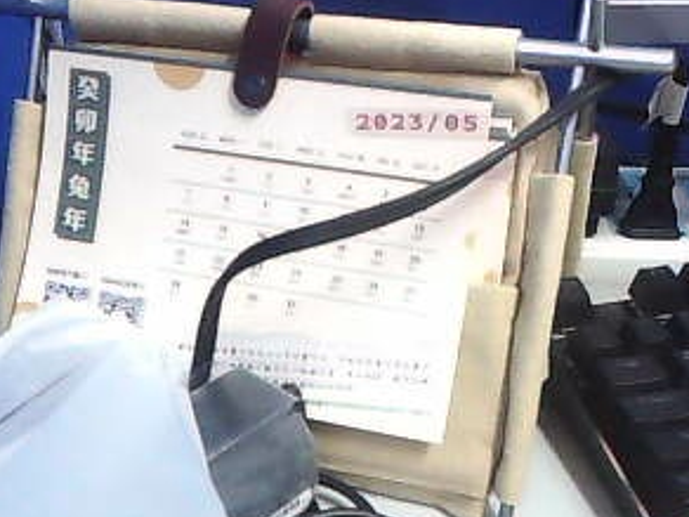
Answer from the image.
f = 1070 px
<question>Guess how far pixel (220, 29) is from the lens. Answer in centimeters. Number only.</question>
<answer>36.4</answer>
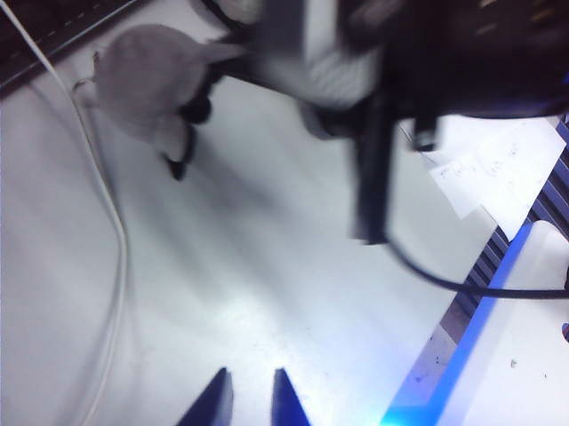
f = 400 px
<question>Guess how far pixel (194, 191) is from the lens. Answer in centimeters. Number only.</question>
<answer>28.7</answer>
